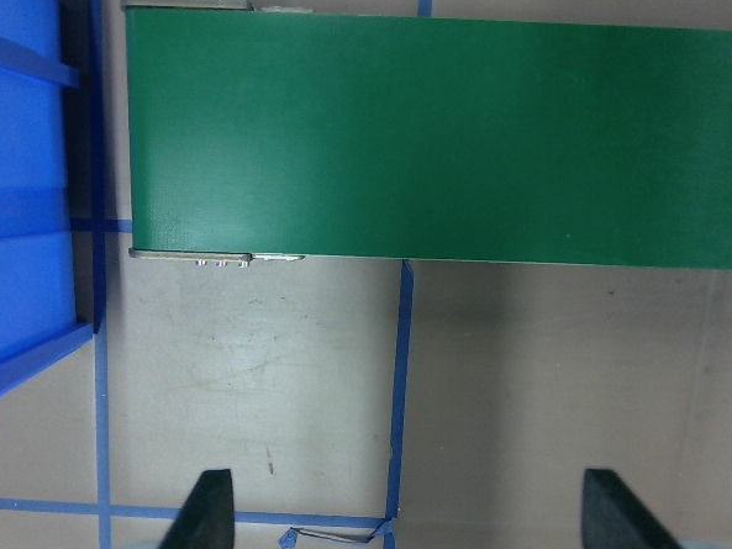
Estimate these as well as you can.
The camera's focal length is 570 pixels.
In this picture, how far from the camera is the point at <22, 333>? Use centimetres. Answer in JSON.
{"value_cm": 37.5}
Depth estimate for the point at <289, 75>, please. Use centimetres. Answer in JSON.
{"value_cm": 35.9}
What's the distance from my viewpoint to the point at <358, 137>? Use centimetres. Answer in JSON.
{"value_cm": 36.4}
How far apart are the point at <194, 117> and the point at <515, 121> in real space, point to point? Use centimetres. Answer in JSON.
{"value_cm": 20.3}
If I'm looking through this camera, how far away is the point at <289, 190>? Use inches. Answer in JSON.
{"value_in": 14.5}
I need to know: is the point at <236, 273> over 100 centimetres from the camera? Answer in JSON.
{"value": false}
